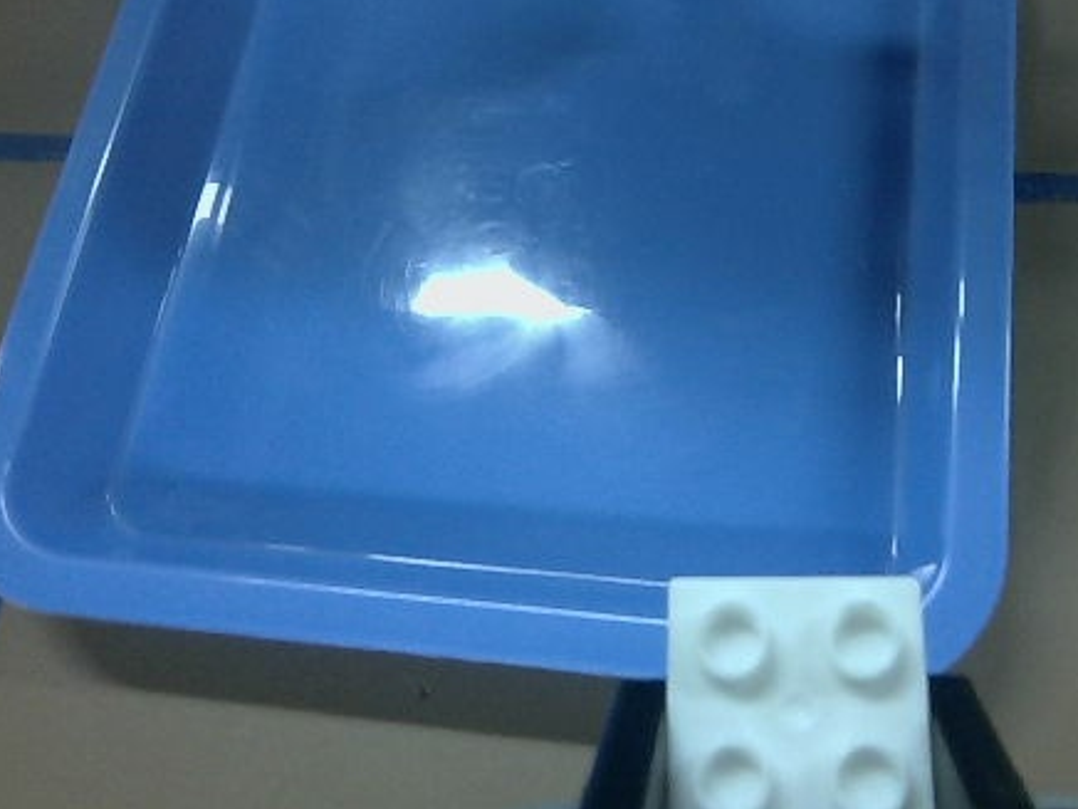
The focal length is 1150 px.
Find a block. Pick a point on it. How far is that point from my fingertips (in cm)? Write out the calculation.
Where the fingertips would meet: at (789, 750), depth ≈ 16.0 cm
Block: at (794, 671), depth ≈ 14.7 cm
Forward = object depth - fingertip depth = 14.7 - 16.0 = -1.3 cm
Right of the fingertips ≈ 0.0 cm
Down from the fingertips ≈ -1.5 cm
Total distance = sqrt(forward^2 + right^2 + down^2) = sqrt((-1.3)^2 + 0.0^2 + (-1.5)^2) = 2.0 cm
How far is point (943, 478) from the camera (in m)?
0.27
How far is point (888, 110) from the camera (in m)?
0.34
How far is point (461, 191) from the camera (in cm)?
34.3
